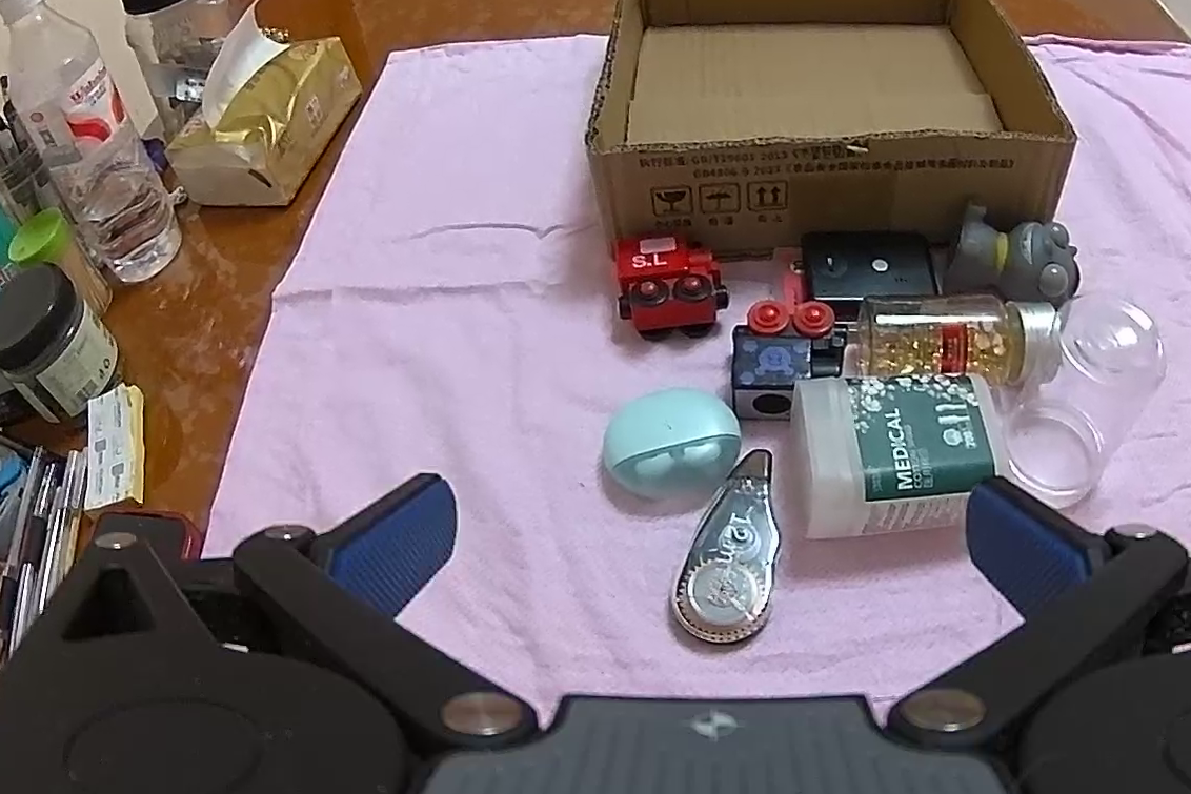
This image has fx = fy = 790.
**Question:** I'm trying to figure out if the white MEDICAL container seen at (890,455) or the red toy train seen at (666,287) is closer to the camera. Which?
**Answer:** It looks like the white MEDICAL container is nearer.

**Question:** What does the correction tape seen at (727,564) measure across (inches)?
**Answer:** I'd say 1.4 in.

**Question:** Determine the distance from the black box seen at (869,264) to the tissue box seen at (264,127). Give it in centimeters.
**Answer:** About 38.9 cm apart.

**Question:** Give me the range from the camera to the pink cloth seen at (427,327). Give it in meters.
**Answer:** 0.394 m.

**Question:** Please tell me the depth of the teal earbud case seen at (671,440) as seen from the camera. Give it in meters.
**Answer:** 0.323 m.

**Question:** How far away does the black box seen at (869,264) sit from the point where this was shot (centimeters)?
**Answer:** 39.1 cm, roughly.

